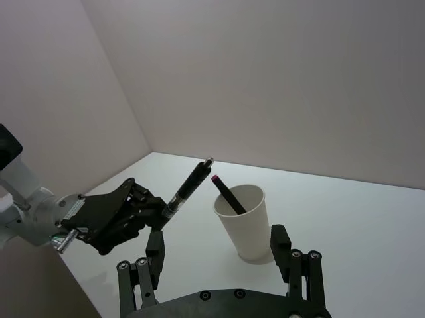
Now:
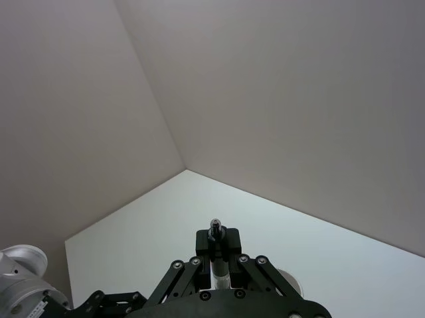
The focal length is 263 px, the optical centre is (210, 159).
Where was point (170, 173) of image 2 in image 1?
[138, 156]
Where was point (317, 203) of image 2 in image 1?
[268, 155]
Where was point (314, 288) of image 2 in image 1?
[270, 211]
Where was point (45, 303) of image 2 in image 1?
[83, 199]
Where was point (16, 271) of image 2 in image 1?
[46, 191]
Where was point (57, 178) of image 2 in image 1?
[28, 161]
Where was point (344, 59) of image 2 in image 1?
[279, 36]
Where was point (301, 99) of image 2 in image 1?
[252, 70]
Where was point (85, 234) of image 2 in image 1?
hidden
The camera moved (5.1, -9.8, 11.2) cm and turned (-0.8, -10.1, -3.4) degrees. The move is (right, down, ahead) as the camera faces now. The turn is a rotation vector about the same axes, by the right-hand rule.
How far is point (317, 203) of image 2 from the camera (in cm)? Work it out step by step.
Match in image 1: (268, 155)
Lens distortion: small
With the camera's turn undone = (268, 155) rotated by (0.8, 10.1, 3.4) degrees = (319, 156)
Shift in y = 156 − 203 = -47 px
Pixels from centre = 156 − 159 = -3 px
Depth = (focal length × move down − pixels from centre × move ahead) ÷ shift = (263 × (-9.8) − (-3) × 11.2) ÷ (-47) = (-2577.4 − (-33.6)) ÷ (-47) = -2543.8 ÷ (-47) = 54.1 cm
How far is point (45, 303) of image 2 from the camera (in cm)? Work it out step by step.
Match in image 1: (83, 199)
Lens distortion: small
With the camera's turn undone = (83, 199) rotated by (0.8, 10.1, 3.4) degrees = (134, 187)
Shift in y = 187 − 303 = -116 px
Pixels from centre = 187 − 159 = 28 px
Depth = (focal length × move down − pixels from centre × move ahead) ÷ shift = (263 × (-9.8) − 28 × 11.2) ÷ (-116) = (-2577.4 − 313.6) ÷ (-116) = -2891 ÷ (-116) = 24.9 cm
